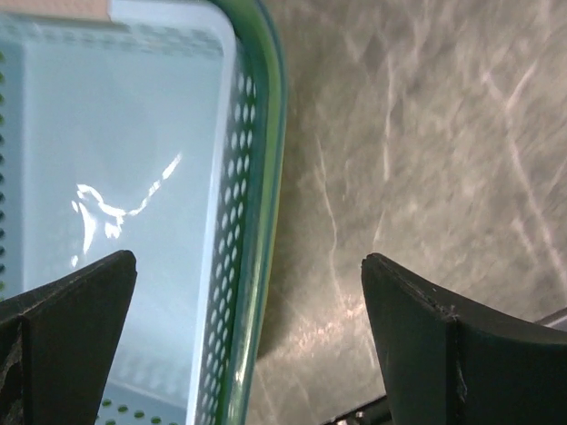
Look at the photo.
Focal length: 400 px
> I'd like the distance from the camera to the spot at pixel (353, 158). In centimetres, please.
about 28.0 cm
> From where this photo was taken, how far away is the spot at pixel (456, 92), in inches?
about 10.0 in
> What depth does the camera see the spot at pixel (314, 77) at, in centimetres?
about 27.2 cm
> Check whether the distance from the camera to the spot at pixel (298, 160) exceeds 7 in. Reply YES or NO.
YES
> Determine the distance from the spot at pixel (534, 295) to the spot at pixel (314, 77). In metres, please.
about 0.210 m
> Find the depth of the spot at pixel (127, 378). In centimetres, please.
about 32.5 cm
